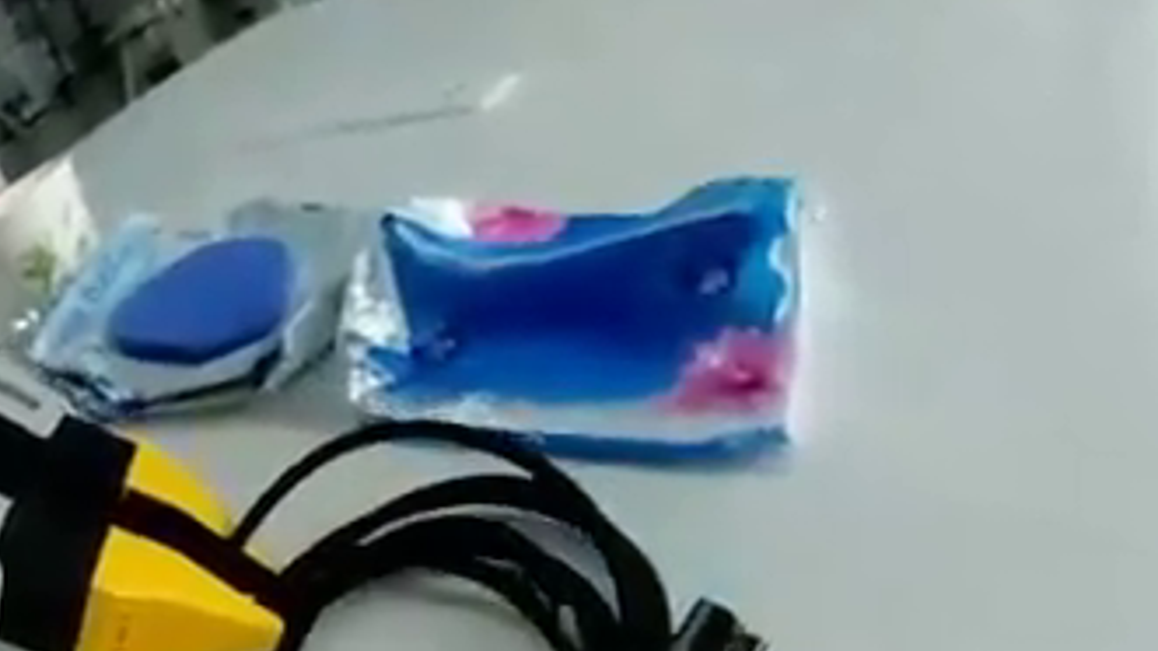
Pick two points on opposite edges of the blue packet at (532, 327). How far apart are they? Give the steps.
Actual size ≈ 13.1 cm
Edge pixels: (344, 336), (795, 315)
Size in the image = √((795 − 344)² + (336 − 315)²) = 451 px
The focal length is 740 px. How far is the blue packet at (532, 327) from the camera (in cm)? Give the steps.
Depth = focal length × actual size / size in the image = 740 × 13.1 / 451 = 21.5 cm
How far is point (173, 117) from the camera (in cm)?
65.5
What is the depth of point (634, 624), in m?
0.14
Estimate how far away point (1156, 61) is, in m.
0.31
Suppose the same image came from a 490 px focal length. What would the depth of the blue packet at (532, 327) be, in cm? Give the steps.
Depth = focal length × actual size / size in the image = 490 × 13.1 / 451 = 14.2 cm
